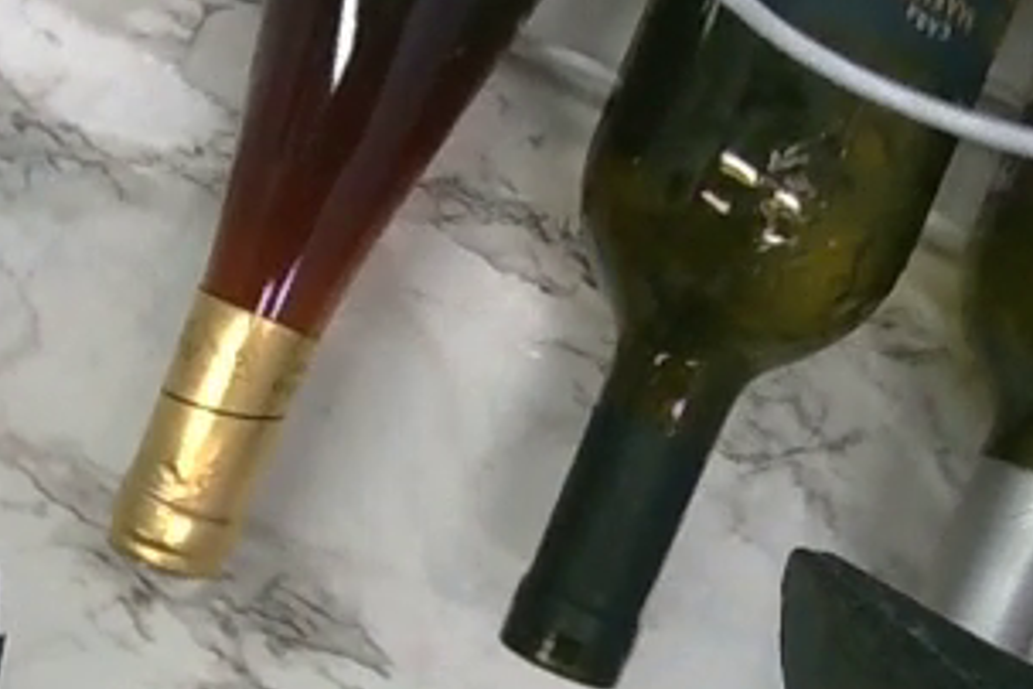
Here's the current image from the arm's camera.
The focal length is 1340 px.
the gold cap near (240, 363), width
In inches, please.

The gold cap near (240, 363): about 1.0 in.

Estimate the actual length of the gold cap near (240, 363). In inches, please.

Around 2.4 in long.

Measure how far the green bottle near (755, 202) and the gold cap near (240, 363) are from each other. In inches, please.

Straight line: 4.5 in.

In this picture, how far from the camera is the green bottle near (755, 202)? In inches, please.

Approximately 10.8 in.

